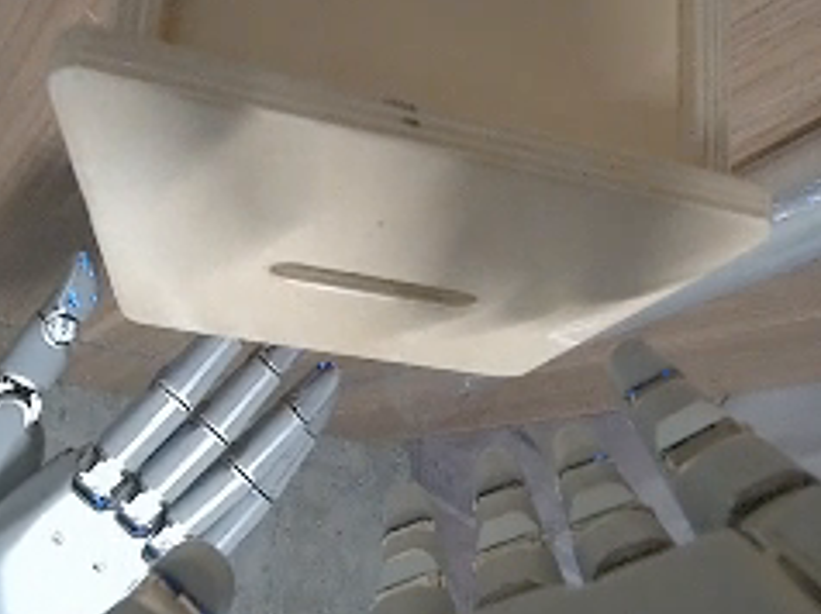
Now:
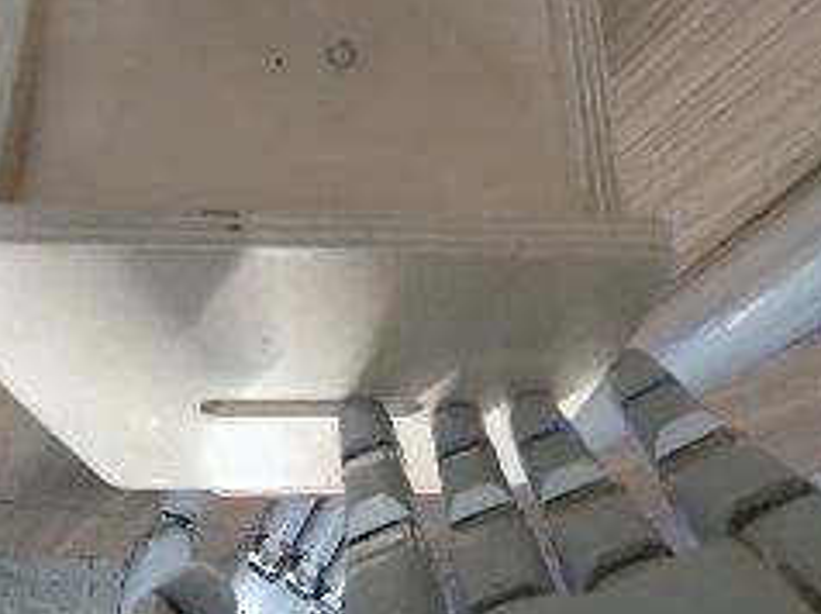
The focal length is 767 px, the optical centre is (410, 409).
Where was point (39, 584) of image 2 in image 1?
hidden
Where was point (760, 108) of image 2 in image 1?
[806, 41]
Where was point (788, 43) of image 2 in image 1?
out of view
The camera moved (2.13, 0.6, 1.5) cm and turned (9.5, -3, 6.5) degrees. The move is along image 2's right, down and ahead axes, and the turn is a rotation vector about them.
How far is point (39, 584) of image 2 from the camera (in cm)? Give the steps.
In image 1: hidden, so can't triangulate
Estimated depth ≈ 88.9 cm
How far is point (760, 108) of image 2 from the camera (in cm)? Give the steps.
In image 1: (806, 41)
Lens distortion: small, but non-square pixels can throw off triangulation
Estimated depth ≈ 27.0 cm
